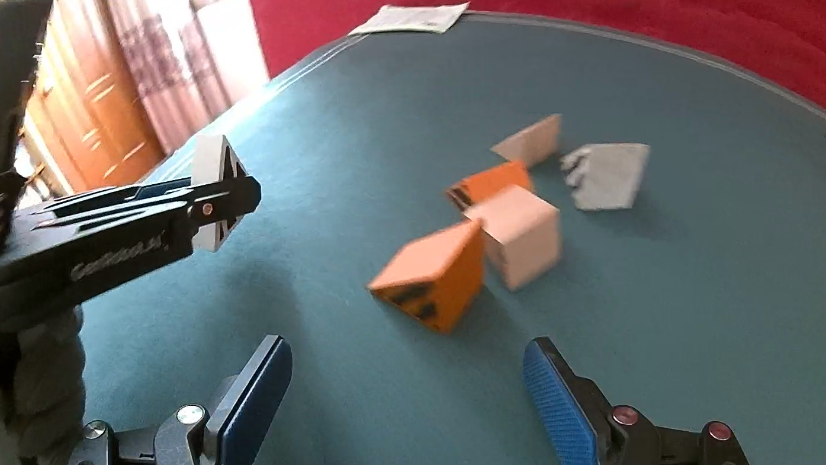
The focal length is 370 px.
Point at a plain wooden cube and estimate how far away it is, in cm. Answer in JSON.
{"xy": [521, 223], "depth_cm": 13.8}
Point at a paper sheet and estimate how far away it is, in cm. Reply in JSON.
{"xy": [392, 18], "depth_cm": 44.8}
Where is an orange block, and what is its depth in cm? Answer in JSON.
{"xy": [432, 279], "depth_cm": 11.8}
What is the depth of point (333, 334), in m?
0.15
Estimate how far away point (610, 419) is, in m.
0.07
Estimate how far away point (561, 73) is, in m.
0.28
